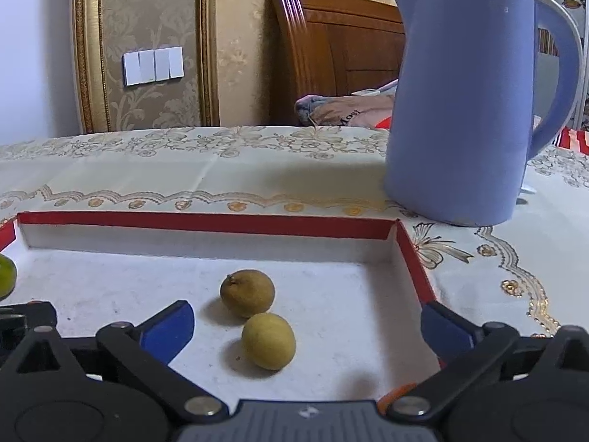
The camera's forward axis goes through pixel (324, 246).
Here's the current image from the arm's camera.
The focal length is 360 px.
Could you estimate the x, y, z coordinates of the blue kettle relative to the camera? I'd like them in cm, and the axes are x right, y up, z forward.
(13.6, 6.8, 28.4)
